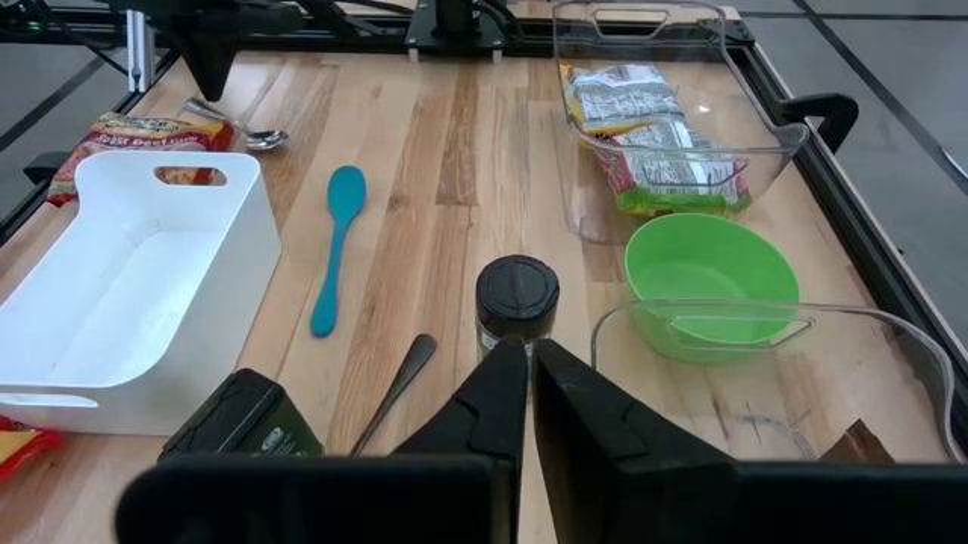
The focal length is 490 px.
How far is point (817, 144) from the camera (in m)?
0.50
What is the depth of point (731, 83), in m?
0.60
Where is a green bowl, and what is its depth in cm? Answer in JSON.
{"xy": [698, 257], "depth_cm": 39.6}
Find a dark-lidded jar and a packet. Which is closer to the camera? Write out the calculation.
Dark-lidded jar: pixel (519, 289), depth ≈ 25.6 cm
Packet: pixel (118, 130), depth ≈ 44.6 cm
Compare the depths: 25.6 < 44.6
Closer to the camera: dark-lidded jar
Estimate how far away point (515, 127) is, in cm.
53.7
